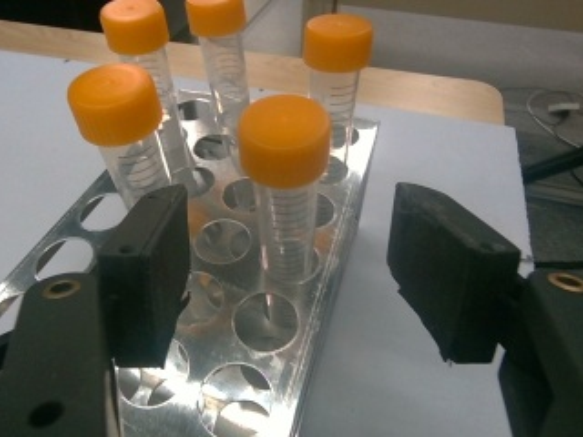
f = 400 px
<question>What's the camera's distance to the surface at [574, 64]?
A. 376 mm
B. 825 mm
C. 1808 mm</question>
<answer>C</answer>
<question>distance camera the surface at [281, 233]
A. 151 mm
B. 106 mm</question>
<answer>B</answer>
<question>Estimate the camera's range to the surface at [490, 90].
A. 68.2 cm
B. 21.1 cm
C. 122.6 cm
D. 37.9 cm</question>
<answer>D</answer>
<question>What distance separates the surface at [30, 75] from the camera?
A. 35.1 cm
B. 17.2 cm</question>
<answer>A</answer>
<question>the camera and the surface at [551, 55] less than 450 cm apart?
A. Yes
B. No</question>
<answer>A</answer>
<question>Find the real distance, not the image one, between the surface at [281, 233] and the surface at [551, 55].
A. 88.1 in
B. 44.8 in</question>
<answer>A</answer>
